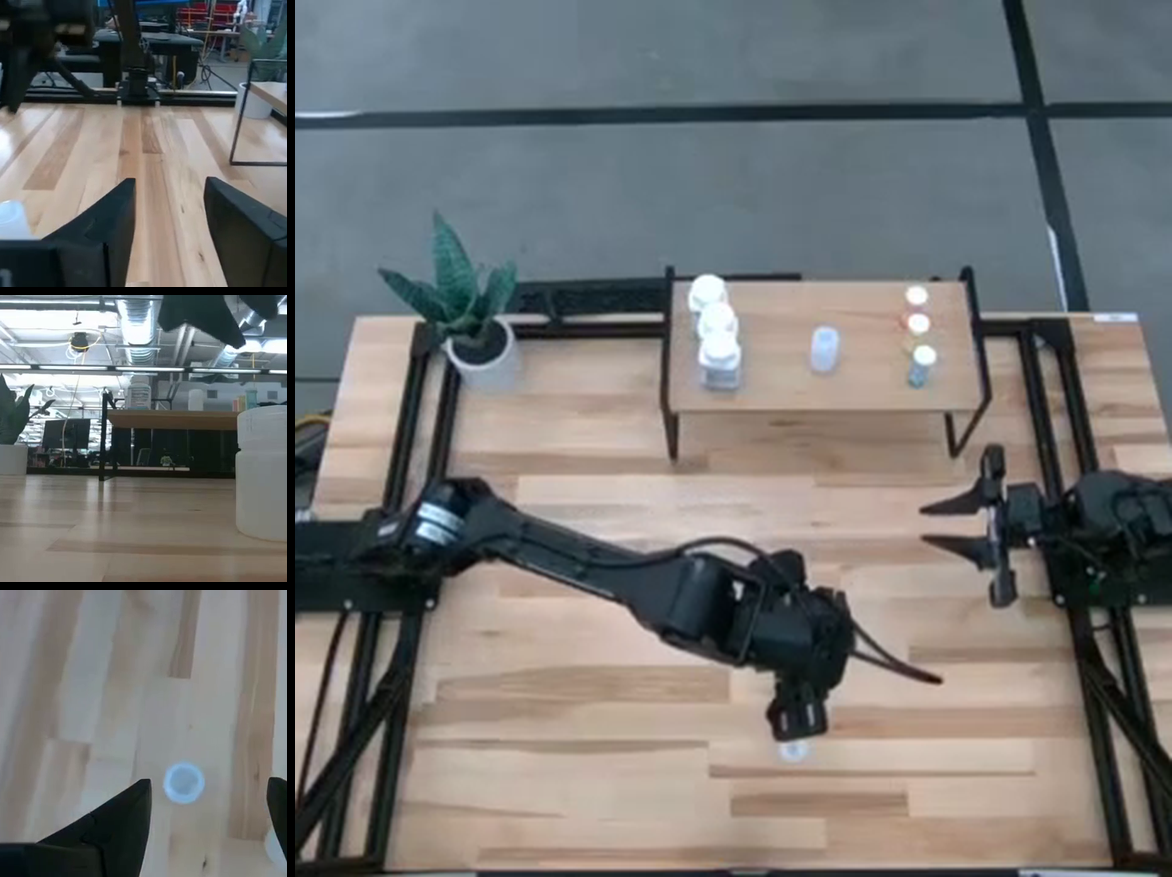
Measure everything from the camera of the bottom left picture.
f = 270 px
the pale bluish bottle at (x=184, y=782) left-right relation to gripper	Left.
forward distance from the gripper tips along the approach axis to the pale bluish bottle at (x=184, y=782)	8.4 cm.
